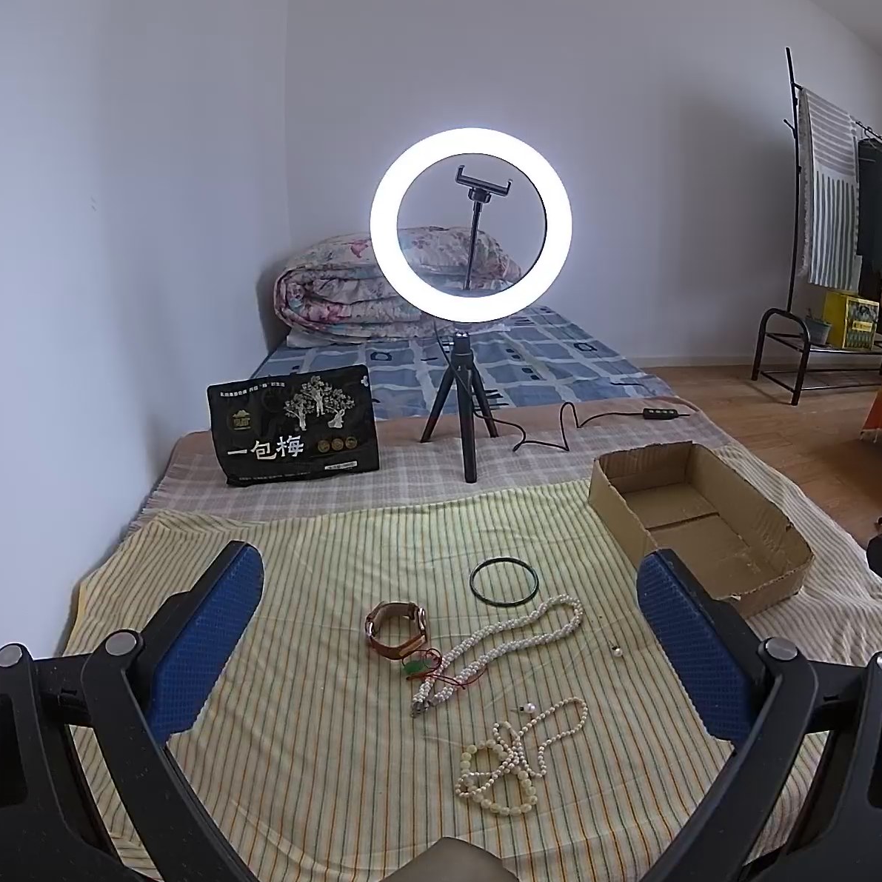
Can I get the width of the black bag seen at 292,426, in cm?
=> 14.9 cm
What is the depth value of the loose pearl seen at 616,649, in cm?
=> 34.5 cm
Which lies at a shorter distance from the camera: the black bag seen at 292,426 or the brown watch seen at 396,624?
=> the brown watch
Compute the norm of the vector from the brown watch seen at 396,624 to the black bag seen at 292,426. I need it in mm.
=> 328 mm
